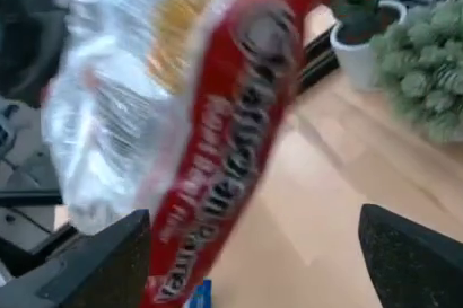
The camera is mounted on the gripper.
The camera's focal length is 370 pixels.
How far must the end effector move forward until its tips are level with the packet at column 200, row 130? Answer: 1.6 in.
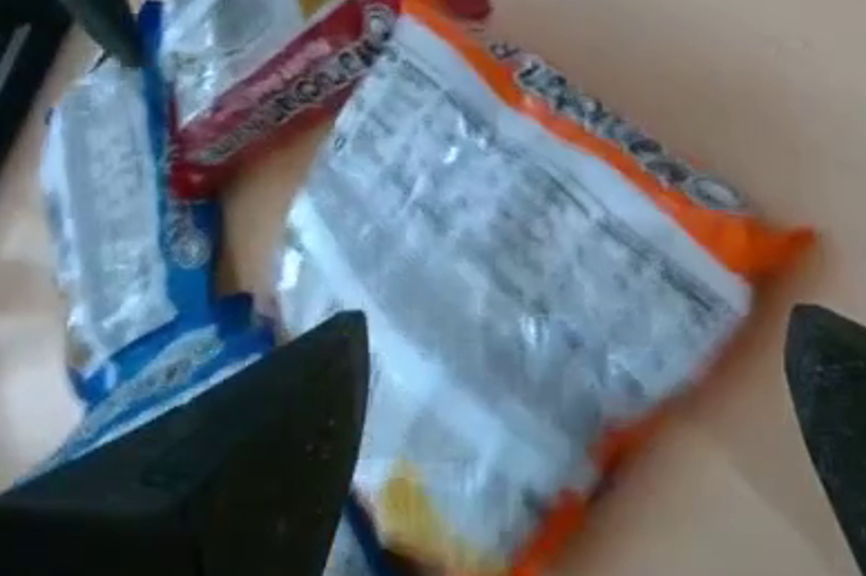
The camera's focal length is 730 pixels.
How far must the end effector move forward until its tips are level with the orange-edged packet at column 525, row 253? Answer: 1.6 in.
